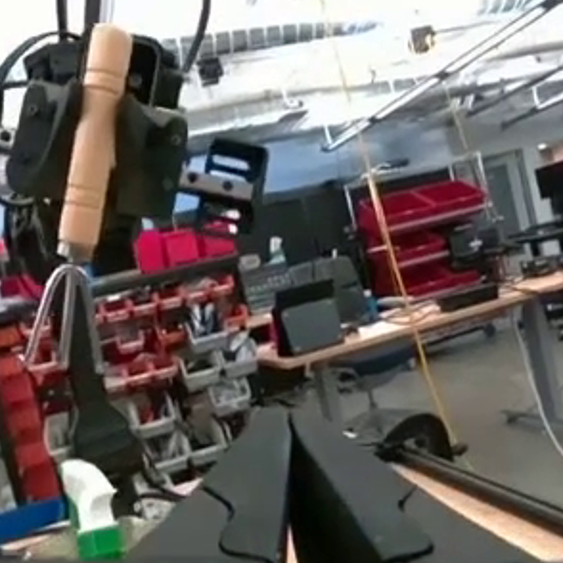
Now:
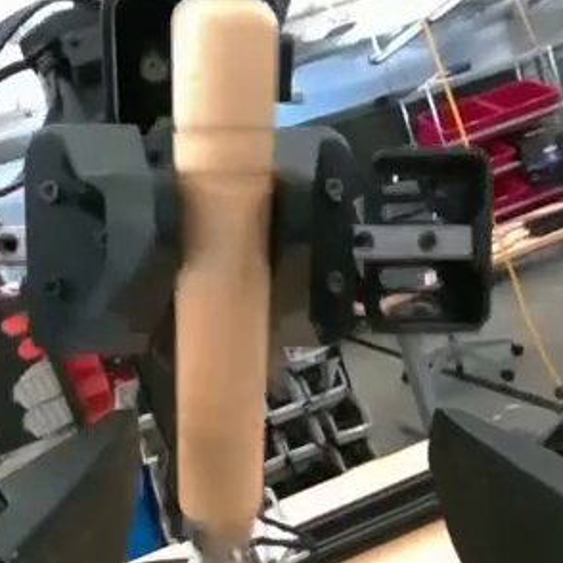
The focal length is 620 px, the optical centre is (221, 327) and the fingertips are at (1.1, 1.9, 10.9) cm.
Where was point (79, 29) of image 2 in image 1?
[61, 54]
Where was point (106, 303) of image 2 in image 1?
[45, 158]
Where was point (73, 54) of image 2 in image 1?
[55, 67]
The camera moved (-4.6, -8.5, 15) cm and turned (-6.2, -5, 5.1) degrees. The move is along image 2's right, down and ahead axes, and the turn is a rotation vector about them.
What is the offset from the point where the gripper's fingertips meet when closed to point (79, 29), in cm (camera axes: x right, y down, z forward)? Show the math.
In image 1: (61, 54)
Lens distortion: too large to triangulate
Depth ≈ 23.5 cm
Right of the camera = (x − centre x) × depth ÷ focal length = (79 − 221) × 23.5 ÷ 620 = -5.4 cm
Down from the camera = (y − centre y) × depth ÷ focal length = (29 − 327) × 23.5 ÷ 620 = -11.3 cm
From the fingertips = (right, down, depth) − fingertips = (-5.4, -11.3, 23.5) − (1.1, 1.9, 10.9) = (-6.5, -13.2, 12.6) cm
Would the fingertips close on that exact spot? no
